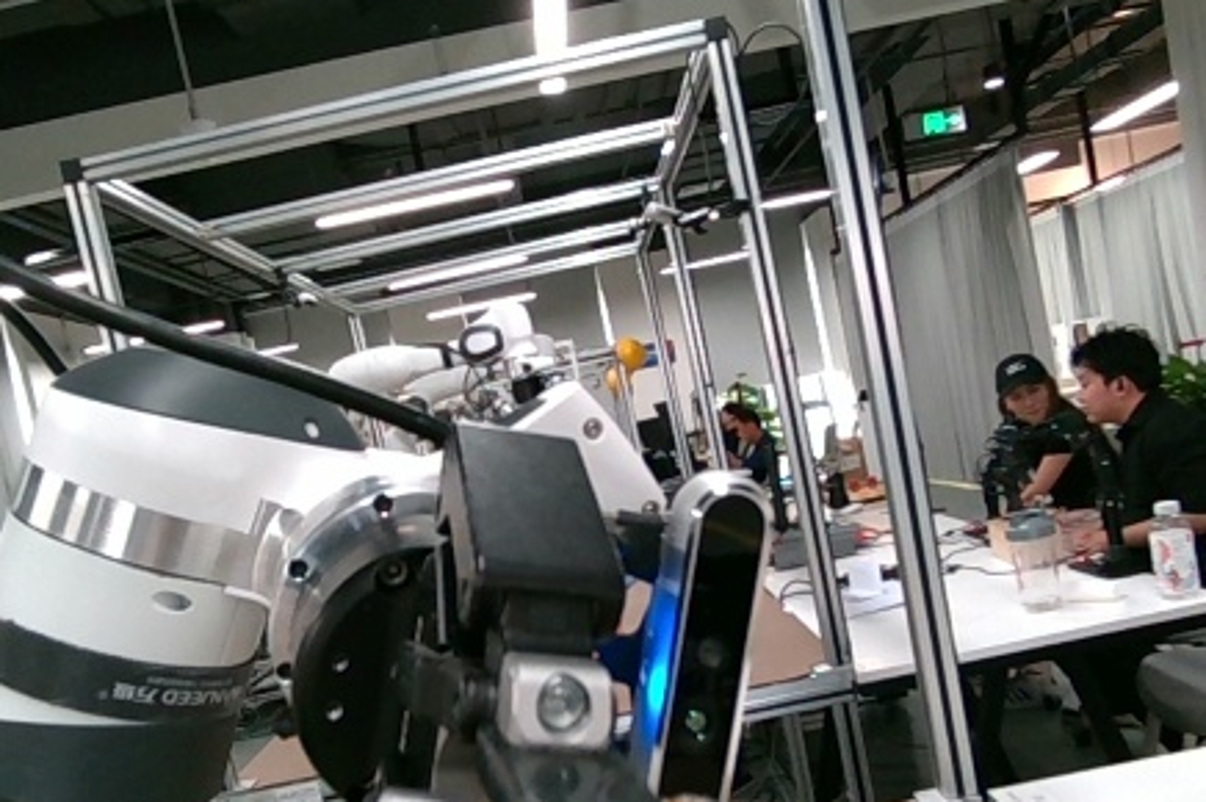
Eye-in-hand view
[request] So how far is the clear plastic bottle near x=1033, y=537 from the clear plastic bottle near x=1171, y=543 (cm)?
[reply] 26.5 cm
